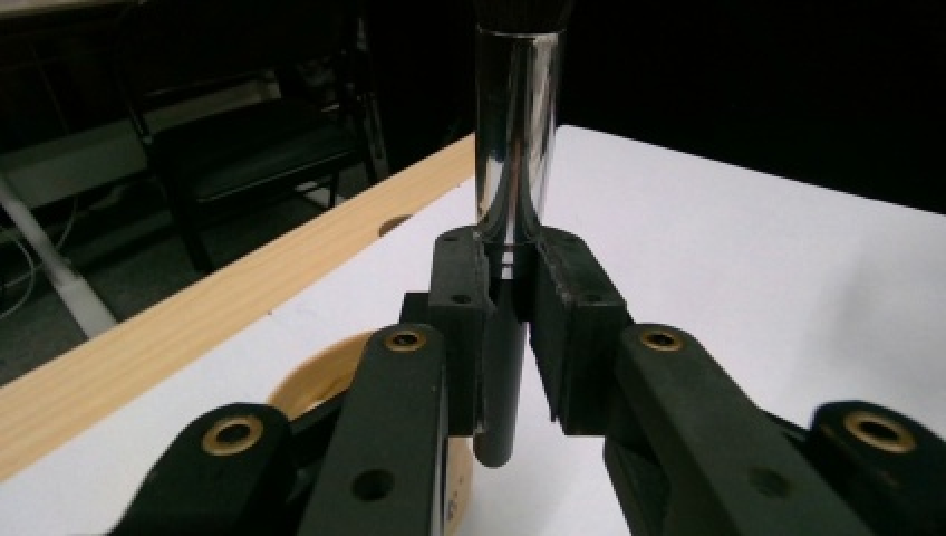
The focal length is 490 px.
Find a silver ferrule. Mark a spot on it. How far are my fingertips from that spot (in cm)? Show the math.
Where the fingertips would meet: at (516, 276), depth: about 11.2 cm
Silver ferrule: at (516, 59), depth: about 7.6 cm
Forward = object depth - fingertip depth = 7.6 - 11.2 = -3.6 cm
Right of the fingertips: about -0.3 cm
Down from the fingertips: about -3.5 cm
Distance = sqrt(forward^2 + right^2 + down^2) = sqrt((-3.6)^2 + (-0.3)^2 + (-3.5)^2) = 5.0 cm
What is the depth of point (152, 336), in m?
0.344
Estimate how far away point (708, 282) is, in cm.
34.1
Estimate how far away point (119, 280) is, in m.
1.390
